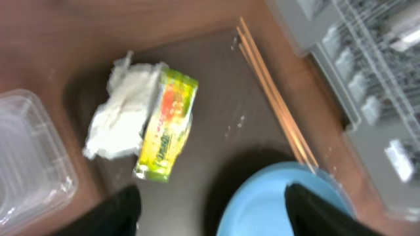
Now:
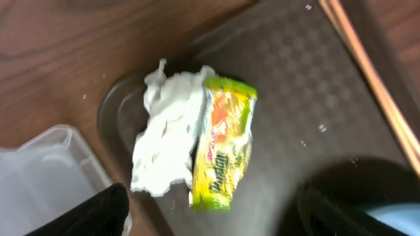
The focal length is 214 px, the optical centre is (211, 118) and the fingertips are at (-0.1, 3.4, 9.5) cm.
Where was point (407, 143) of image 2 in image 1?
[290, 137]
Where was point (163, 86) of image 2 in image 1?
[127, 70]
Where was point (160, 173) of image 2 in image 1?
[115, 138]
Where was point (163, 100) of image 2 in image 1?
[126, 80]
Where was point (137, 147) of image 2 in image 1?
[97, 114]
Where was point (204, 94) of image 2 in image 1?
[159, 80]
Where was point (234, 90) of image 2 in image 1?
[182, 80]
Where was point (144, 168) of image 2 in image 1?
[100, 133]
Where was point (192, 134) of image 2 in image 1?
[145, 111]
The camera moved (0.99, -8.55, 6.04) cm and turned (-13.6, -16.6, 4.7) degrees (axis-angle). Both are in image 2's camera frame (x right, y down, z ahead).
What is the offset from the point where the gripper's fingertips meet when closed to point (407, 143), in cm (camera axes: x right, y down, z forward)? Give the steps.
Match in image 1: (290, 137)
Lens distortion: small
Corrected for the turn = (290, 137) rotated by (13.6, 16.6, -4.7) degrees = (373, 74)
Shift in y = 74 - 143 = -69 px
Pixels from centre = 74 - 118 = -44 px
Depth = (focal length × move down - pixels from centre × move ahead) / shift = (214 × (-8.55) - (-44) × 6.04) / (-69) = (-1829.7 - (-265.76)) / (-69) = -1563.94 / (-69) = 22.7 cm
Right of the camera ≈ 21.1 cm
Down from the camera ≈ 2.6 cm
From the fingertips = (right, down, depth) - fingertips = (21.1, 2.6, 22.7) - (-0.1, 3.4, 9.5) = (21.2, -0.8, 13.2) cm
Between the fingers? no
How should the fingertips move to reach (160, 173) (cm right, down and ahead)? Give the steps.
Match in image 1: (115, 138)
Lens distortion: small
Corrected for the turn = (115, 138) rotated by (13.6, 16.6, -4.7) degrees = (182, 92)
Shift in y = 92 - 173 = -81 px
Pixels from centre = 92 - 118 = -26 px
Depth = (focal length × move down - pixels from centre × move ahead) / shift = (214 × (-8.55) - (-26) × 6.04) / (-81) = (-1829.7 - (-157.04)) / (-81) = -1672.66 / (-81) = 20.7 cm
Right of the camera = (x - centre x) × depth / focal length = (160 - 211) × 20.7 / 214 = -4.9 cm
Down from the camera = (y - centre y) × depth / focal length = (173 - 118) × 20.7 / 214 = 5.3 cm
From the fingertips = (right, down, depth) - fingertips = (-4.9, 5.3, 20.7) - (-0.1, 3.4, 9.5) = (-4.8, 1.9, 11.2) cm
Between the fingers? no
